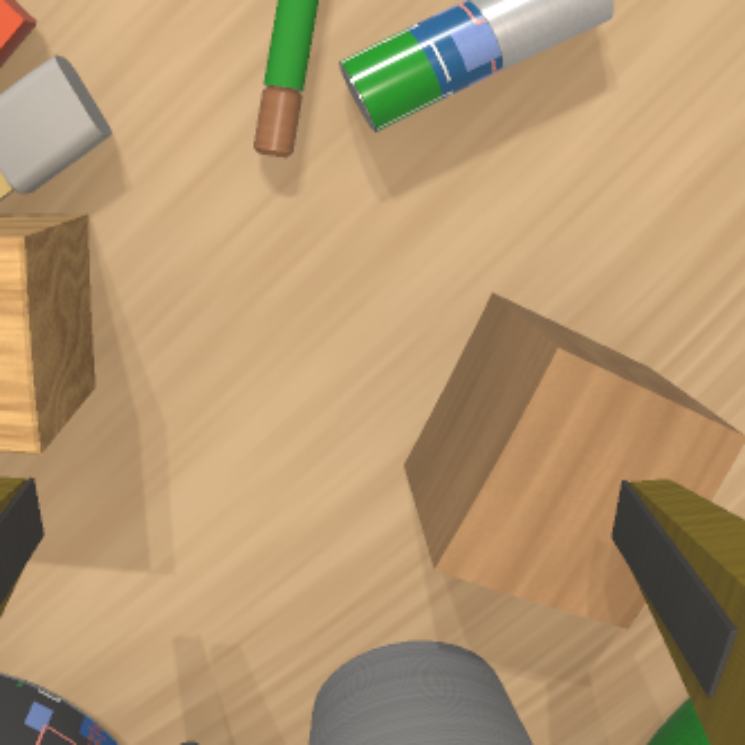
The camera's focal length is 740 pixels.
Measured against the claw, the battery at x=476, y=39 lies right.
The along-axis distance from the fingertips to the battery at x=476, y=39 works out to forty-one millimetres.
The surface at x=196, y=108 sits seventy-nine millimetres from the gripper's fingertips.
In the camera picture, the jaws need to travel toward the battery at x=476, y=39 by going up.
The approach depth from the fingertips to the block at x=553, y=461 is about thirteen millimetres.
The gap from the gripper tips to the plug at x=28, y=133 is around eighty-four millimetres.
